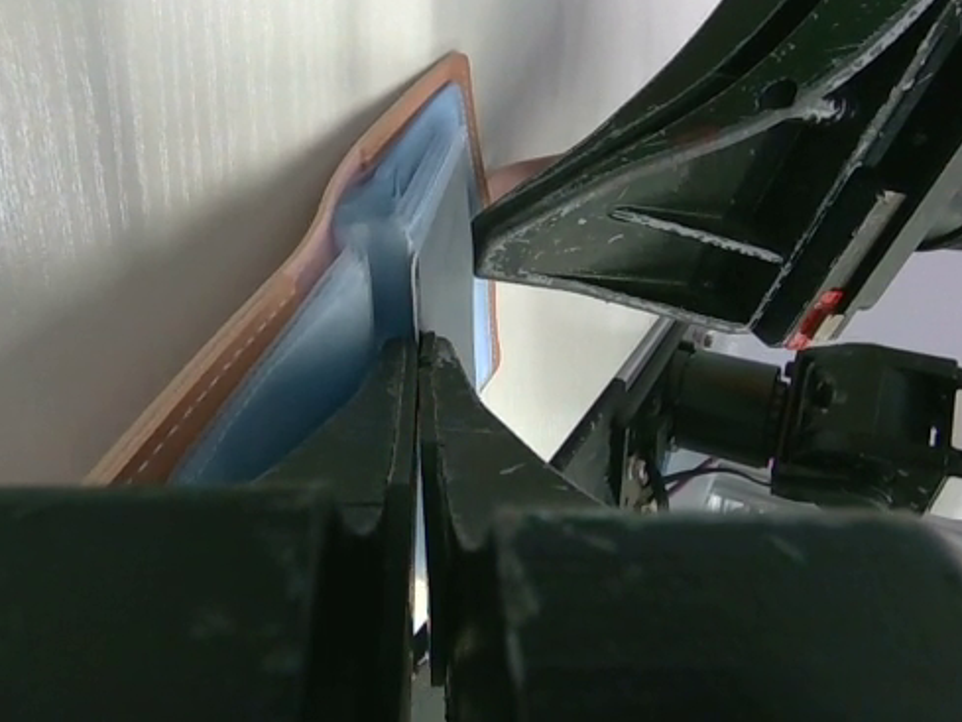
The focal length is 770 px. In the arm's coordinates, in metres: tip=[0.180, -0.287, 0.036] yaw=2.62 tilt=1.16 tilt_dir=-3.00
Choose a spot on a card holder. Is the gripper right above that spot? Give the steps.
Card holder: pixel (337, 325)
Going straight down, the gripper lands at: (312, 332)
Offset right in the picture ~ -0.019 m (measured parallel to the ground, though from here the point appears right of the landing spot)
Offset up in the picture ~ 0.011 m
Picture right, in the arm's axes = (cos(yaw), sin(yaw)) = (cos(2.62), sin(2.62)) = (-0.867, 0.498)
Picture up, in the arm's axes = (-sin(yaw), cos(yaw)) = (-0.498, -0.867)
Move = offset right * picture right + offset up * picture up = -0.019 * (-0.867, 0.498) + 0.011 * (-0.498, -0.867) = (0.011, -0.019) m
Target = tip + move = (0.180, -0.287) + (0.011, -0.019) = (0.191, -0.306) m
Distance to move = sqrt(0.011**2 + (-0.019)**2) = 0.022 m
Lined up (within 0.02 m)? 0.022 >= 0.02, so no
